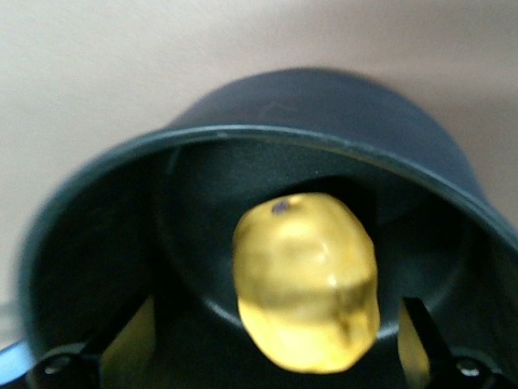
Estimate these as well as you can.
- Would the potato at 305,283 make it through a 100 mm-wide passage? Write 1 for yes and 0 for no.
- 1
